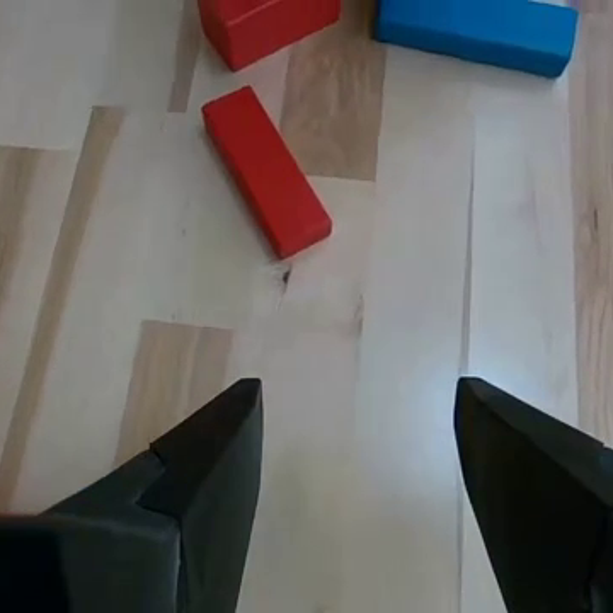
In image pixel coordinates, with x growing rightward, does the blue block @ <513, 34> have a larger x value than the red block @ <283, 201>? Answer: yes
If the box drawn around the red block @ <283, 201> is expanded until it covers the blue block @ <513, 34> too, which vertical edge of the box stays where it was, the right or left one? Answer: left
